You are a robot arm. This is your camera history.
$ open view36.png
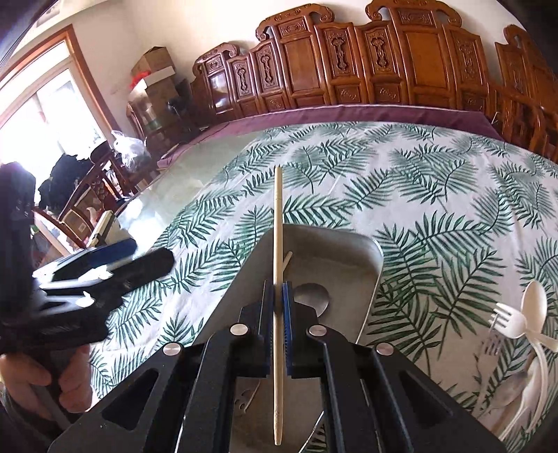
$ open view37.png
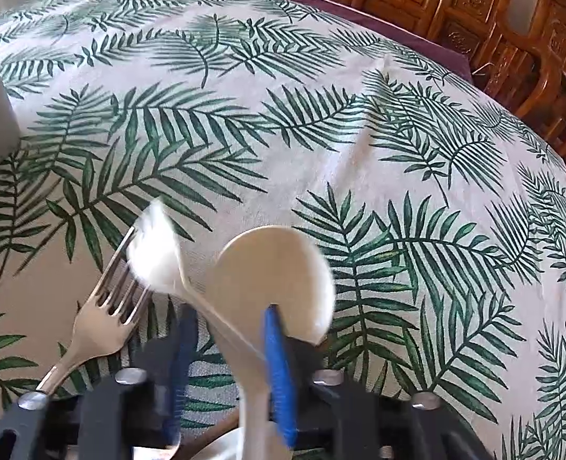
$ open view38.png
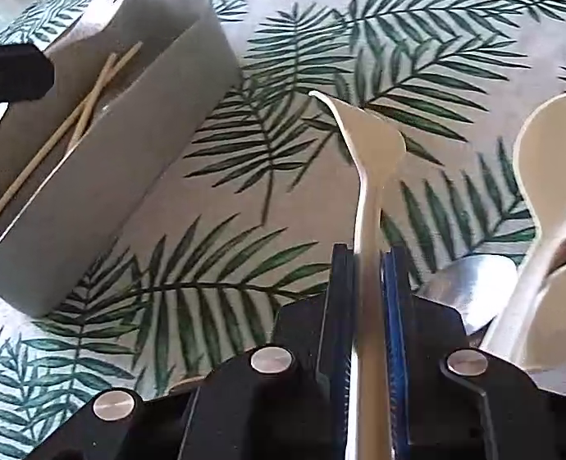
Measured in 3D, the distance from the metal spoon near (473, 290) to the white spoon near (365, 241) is 7 cm.
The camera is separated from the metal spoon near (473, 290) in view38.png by 18 cm.
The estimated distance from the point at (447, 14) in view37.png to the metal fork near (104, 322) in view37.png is 116 cm.
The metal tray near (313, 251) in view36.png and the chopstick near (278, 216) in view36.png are 10 cm apart.
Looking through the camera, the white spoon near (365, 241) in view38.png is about 13 cm away.
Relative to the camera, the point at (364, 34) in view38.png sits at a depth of 29 cm.
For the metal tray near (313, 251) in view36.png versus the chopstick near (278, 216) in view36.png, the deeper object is the metal tray.
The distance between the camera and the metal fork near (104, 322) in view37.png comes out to 12 cm.
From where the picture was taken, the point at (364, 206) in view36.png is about 28 cm away.
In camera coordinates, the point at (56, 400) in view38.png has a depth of 22 cm.
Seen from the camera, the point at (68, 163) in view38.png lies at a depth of 22 cm.
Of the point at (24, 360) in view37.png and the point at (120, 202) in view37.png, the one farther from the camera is the point at (120, 202) in view37.png.
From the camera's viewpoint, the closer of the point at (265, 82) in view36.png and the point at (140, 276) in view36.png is the point at (140, 276) in view36.png.
